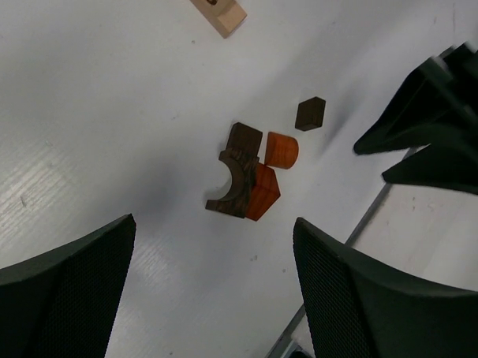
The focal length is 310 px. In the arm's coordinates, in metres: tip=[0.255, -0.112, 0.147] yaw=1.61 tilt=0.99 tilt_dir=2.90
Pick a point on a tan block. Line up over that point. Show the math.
Tan block: at (218, 13)
Spot straight below the gripper: (159, 212)
Offset right in the picture ≈ 0.047 m
Offset up in the picture ≈ 0.186 m
Picture right, in the arm's axes = (cos(yaw), sin(yaw)) = (cos(1.61), sin(1.61)) = (-0.039, 0.999)
Picture up, in the arm's axes = (-sin(yaw), cos(yaw)) = (-0.999, -0.039)
Move = offset right × picture right + offset up × picture up = 0.047 × (-0.039, 0.999) + 0.186 × (-0.999, -0.039) = (-0.188, 0.040) m
New position = tip + move = (0.255, -0.112) + (-0.188, 0.040) = (0.067, -0.072) m
Length of the move = √((-0.188)² + 0.040²) = 0.192 m
Lined up already (within 0.02 m)? 0.192 ≥ 0.02, so no
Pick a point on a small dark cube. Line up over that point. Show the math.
Small dark cube: at (311, 113)
Spot straight below the gripper: (159, 212)
Offset right in the picture ≈ 0.150 m
Offset up in the picture ≈ 0.102 m
Picture right, in the arm's axes = (cos(yaw), sin(yaw)) = (cos(1.61), sin(1.61)) = (-0.039, 0.999)
Picture up, in the arm's axes = (-sin(yaw), cos(yaw)) = (-0.999, -0.039)
Move = offset right × picture right + offset up × picture up = 0.150 × (-0.039, 0.999) + 0.102 × (-0.999, -0.039) = (-0.108, 0.146) m
New position = tip + move = (0.255, -0.112) + (-0.108, 0.146) = (0.147, 0.034) m
Length of the move = √((-0.108)² + 0.146²) = 0.182 m
Lined up already (within 0.02 m)? 0.182 ≥ 0.02, so no
